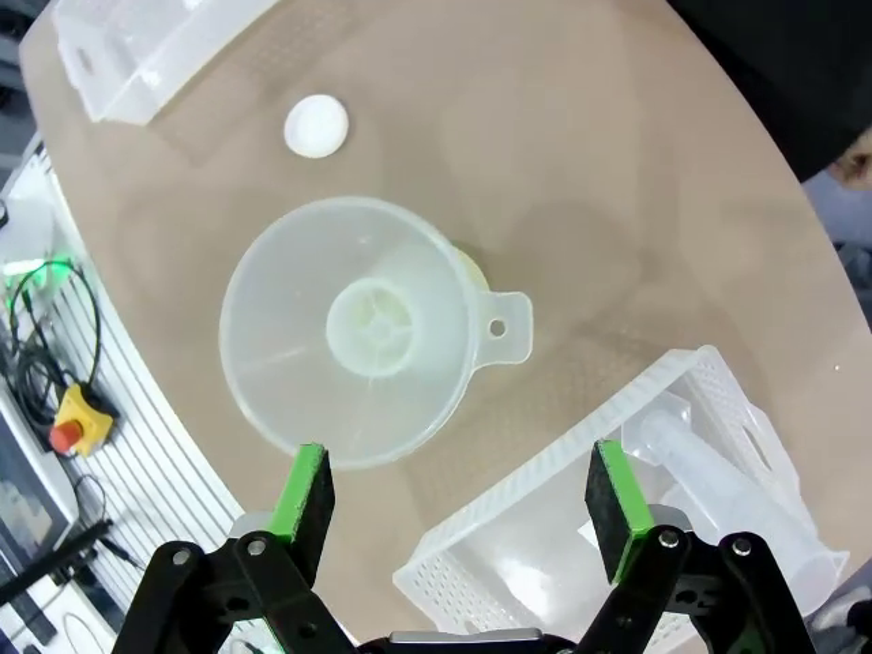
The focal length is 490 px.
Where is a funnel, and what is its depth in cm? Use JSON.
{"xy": [361, 327], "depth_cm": 22.9}
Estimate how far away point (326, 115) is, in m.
0.374
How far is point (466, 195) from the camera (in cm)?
37.8
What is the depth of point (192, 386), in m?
0.426
